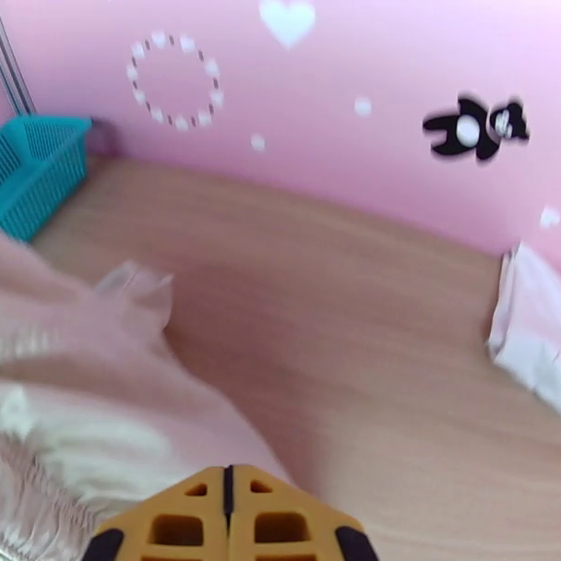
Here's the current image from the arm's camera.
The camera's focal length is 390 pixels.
* **the cloth at pixel (535, 329) left/right of gripper:** Right
* **the cloth at pixel (535, 329) forward separation from the jaw tips along the tool axis:** 227 mm
